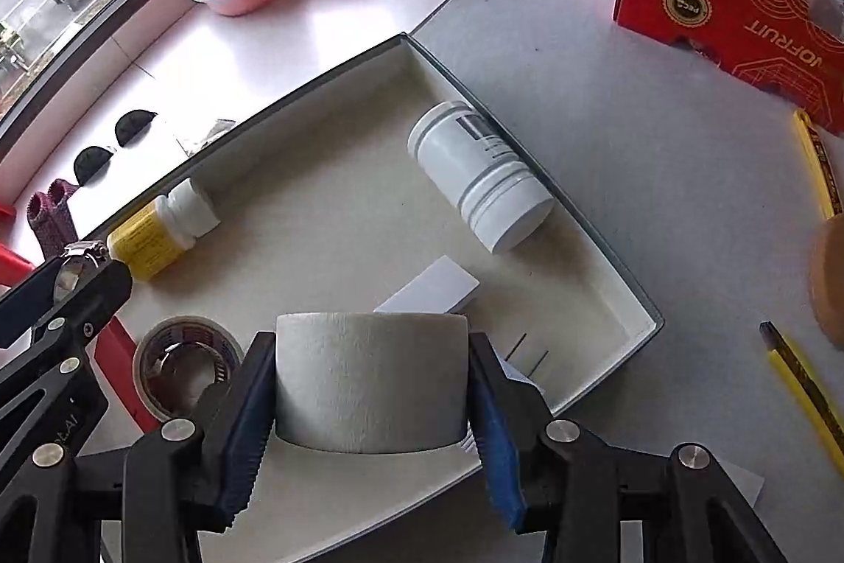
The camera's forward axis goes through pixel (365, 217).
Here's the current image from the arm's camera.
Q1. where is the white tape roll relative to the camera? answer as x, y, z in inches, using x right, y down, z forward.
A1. (0.0, 1.2, 3.5)

